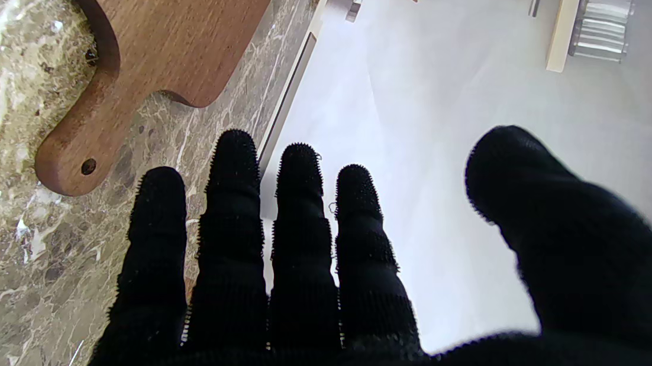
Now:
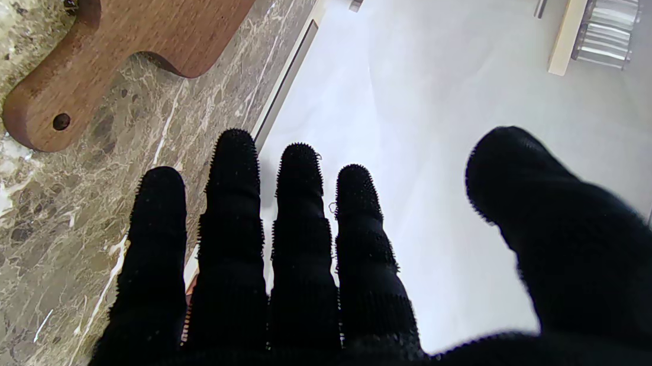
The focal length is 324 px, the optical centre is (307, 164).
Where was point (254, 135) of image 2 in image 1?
[259, 149]
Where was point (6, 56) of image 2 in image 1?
[36, 112]
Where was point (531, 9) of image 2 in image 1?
[524, 8]
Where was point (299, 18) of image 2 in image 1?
[298, 34]
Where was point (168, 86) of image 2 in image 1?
[181, 117]
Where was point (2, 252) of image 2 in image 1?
[38, 292]
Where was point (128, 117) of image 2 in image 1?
[145, 151]
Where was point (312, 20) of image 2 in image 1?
[310, 33]
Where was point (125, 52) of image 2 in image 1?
[142, 94]
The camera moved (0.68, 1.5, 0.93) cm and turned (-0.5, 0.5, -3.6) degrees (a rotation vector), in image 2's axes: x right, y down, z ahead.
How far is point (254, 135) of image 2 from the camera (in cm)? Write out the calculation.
Same point in image 1: (259, 149)
Lens distortion: small
Without the rotation = (259, 149) rotated by (0.5, -0.5, 3.6) degrees = (257, 143)
Parallax in y = 143 − 135 = 8 px, too small to triangulate
Depth ≈ 54.9 cm
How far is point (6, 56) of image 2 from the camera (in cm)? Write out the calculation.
Same point in image 1: (36, 112)
Lens distortion: small
Without the rotation = (36, 112) rotated by (0.5, -0.5, 3.6) degrees = (35, 92)
Parallax in y = 92 − 56 = 36 px
Pixels from centre = 92 − 164 = -72 px
Depth = (focal length × move down − pixels from centre × move ahead) / parallax = (324 × 1.5 − (-72) × 0.93) / 36 = (486 − (-66.96)) / 36 = 552.96 / 36 = 15.4 cm
